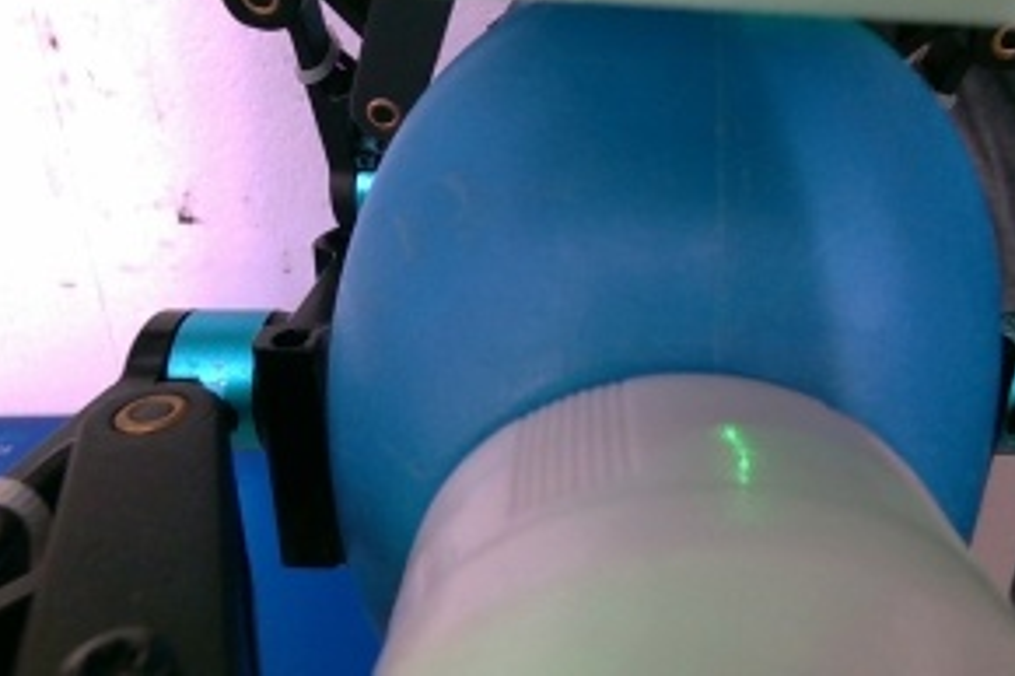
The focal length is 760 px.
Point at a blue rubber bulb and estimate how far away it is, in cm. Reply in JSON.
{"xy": [677, 197], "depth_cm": 7.5}
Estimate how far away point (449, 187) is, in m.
0.081
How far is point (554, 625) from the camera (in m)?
0.049
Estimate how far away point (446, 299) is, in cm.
7.8
